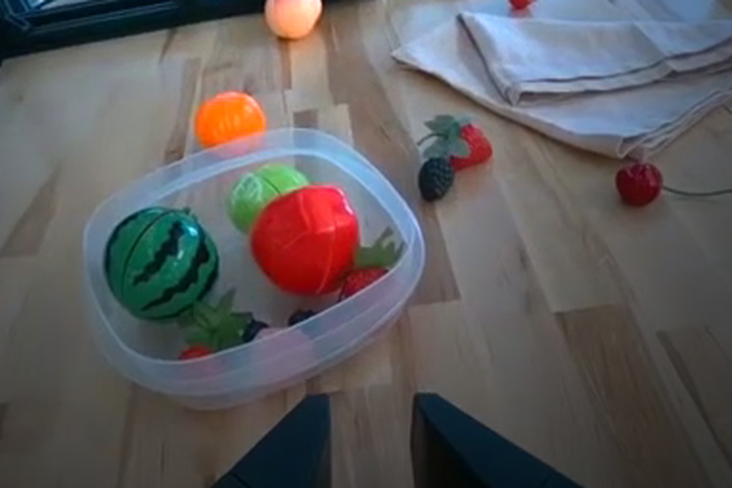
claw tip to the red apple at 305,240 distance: 20 centimetres
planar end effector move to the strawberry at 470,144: Right 8 centimetres, up 2 centimetres
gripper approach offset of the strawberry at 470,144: 31 centimetres
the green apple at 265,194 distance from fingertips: 26 centimetres
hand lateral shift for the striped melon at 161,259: Left 9 centimetres
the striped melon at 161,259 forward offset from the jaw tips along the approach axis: 20 centimetres
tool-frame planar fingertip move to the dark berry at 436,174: Right 6 centimetres, up 0 centimetres
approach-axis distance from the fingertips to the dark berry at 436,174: 29 centimetres
